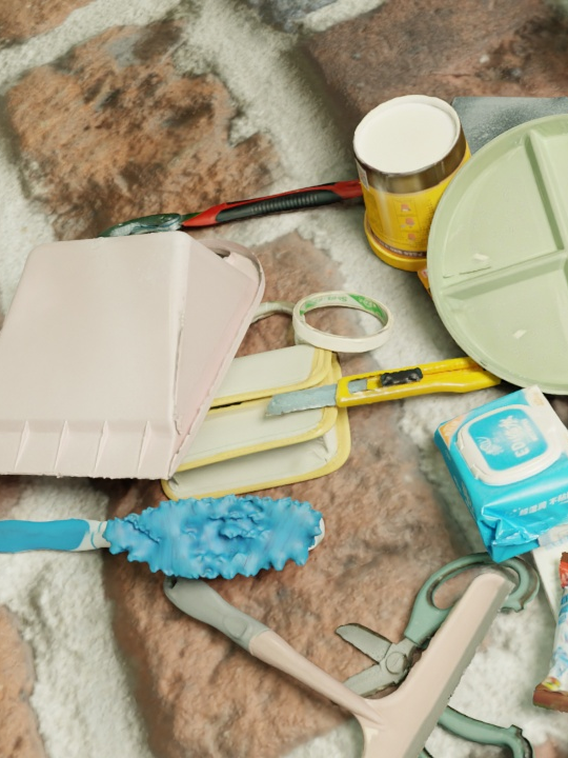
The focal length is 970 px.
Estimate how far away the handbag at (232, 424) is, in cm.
81.0
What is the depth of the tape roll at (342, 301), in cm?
82.2
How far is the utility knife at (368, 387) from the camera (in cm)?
76.1
